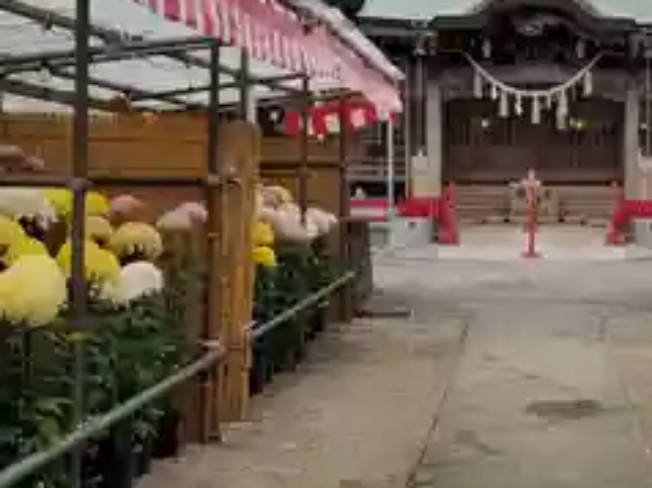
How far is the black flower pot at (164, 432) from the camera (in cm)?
683.6
